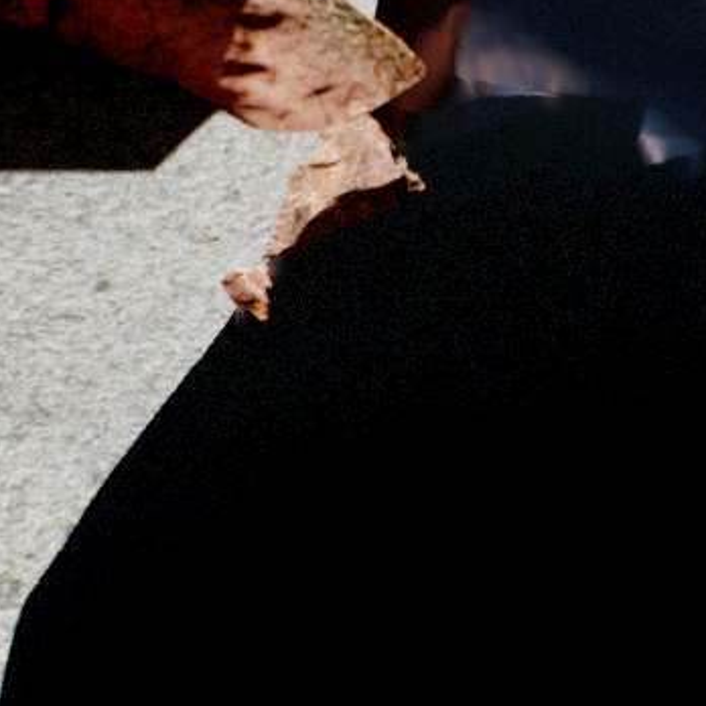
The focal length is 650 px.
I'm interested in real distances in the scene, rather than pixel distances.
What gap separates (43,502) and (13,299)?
9.08 feet

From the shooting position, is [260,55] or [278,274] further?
[260,55]

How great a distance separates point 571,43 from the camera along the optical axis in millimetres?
11903

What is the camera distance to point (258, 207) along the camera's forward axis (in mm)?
10334

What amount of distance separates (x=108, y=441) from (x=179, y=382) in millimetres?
1076

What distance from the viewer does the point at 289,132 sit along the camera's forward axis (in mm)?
11200

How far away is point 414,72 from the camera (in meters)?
11.9

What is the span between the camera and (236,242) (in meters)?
9.97

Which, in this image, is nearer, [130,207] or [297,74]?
[130,207]

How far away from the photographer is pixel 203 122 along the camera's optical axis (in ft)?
36.0

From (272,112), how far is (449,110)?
3.07m

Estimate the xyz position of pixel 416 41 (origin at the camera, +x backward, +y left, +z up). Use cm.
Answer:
(-1267, -132, 625)

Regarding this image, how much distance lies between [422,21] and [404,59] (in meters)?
1.86

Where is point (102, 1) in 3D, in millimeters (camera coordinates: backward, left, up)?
(-11126, 4056, 5846)

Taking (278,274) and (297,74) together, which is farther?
(297,74)

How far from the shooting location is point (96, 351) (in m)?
8.90

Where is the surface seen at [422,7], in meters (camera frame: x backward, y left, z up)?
(-13.38, -1.53, 7.36)

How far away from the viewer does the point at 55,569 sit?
762 centimetres

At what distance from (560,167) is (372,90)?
3853 millimetres

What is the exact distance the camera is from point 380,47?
11858mm

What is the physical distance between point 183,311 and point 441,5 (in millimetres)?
8922
